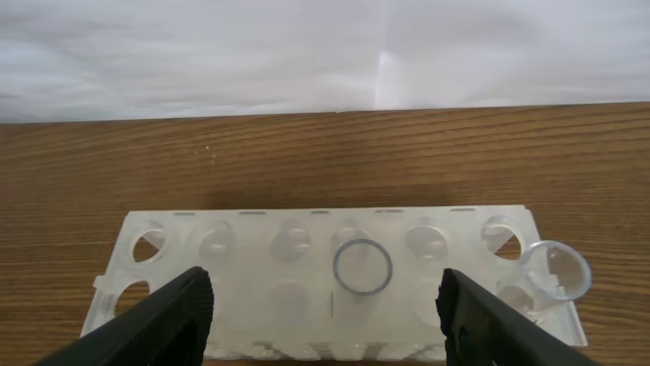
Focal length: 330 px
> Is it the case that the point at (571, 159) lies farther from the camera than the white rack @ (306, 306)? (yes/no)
yes
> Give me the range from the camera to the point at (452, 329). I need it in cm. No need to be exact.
about 8 centimeters
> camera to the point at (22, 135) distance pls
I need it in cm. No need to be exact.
about 31 centimeters
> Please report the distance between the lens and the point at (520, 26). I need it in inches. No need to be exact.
about 9 inches
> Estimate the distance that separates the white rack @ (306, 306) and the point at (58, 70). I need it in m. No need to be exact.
about 0.29 meters
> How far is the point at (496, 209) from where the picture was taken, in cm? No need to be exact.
about 14 centimeters
